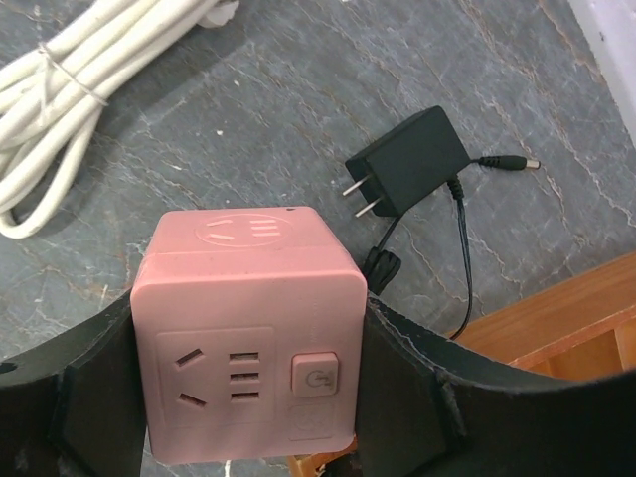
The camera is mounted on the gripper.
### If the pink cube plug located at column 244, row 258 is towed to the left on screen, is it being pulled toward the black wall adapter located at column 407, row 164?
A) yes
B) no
B) no

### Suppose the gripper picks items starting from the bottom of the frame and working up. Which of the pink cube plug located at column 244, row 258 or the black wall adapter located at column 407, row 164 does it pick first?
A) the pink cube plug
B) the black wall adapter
A) the pink cube plug

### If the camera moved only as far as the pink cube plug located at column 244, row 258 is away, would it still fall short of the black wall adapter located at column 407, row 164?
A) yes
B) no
A) yes

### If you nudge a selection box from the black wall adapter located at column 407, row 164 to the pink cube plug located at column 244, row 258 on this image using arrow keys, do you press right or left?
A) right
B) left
B) left

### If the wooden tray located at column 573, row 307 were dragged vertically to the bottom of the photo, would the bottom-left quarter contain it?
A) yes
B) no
B) no

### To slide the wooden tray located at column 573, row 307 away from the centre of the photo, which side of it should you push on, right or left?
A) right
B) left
B) left

